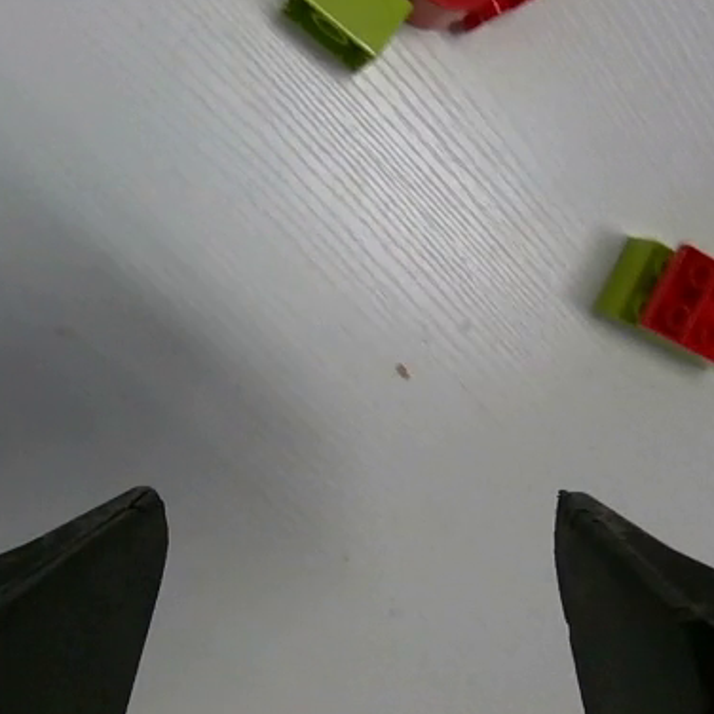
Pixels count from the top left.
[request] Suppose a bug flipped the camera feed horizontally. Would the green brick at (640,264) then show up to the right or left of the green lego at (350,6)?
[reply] Left
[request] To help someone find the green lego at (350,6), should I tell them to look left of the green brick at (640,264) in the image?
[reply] Yes
